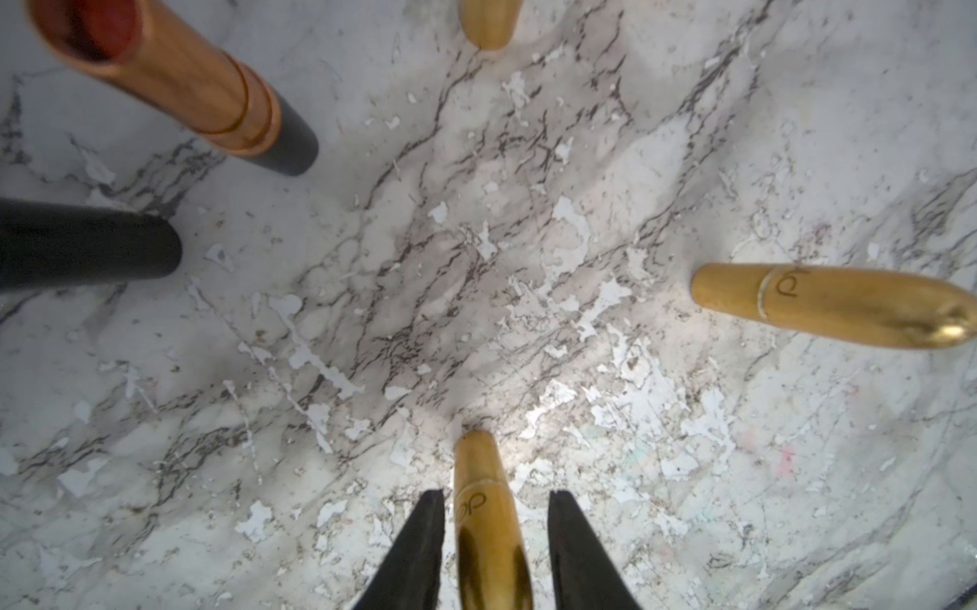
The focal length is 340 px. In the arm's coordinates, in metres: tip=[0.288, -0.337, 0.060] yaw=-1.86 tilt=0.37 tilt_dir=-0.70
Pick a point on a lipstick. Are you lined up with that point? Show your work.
Lipstick: pixel (489, 528)
Where the gripper would land: (493, 504)
Error right in the picture ≈ -0.002 m
Error up in the picture ≈ -0.004 m
Picture right, in the arm's axes = (cos(yaw), sin(yaw)) = (cos(-1.86), sin(-1.86)) = (-0.285, -0.958)
Picture up, in the arm's axes = (-sin(yaw), cos(yaw)) = (0.958, -0.285)
Move = error right * picture right + error up * picture up = -0.002 * (-0.285, -0.958) + (-0.004) * (0.958, -0.285) = (-0.003, 0.003) m
New position = tip + move = (0.288, -0.337) + (-0.003, 0.003) = (0.285, -0.334) m
Distance to move = sqrt((-0.003)^2 + 0.003^2) = 0.004 m
Lined up (within 0.02 m)? 0.004 < 0.02, so yes
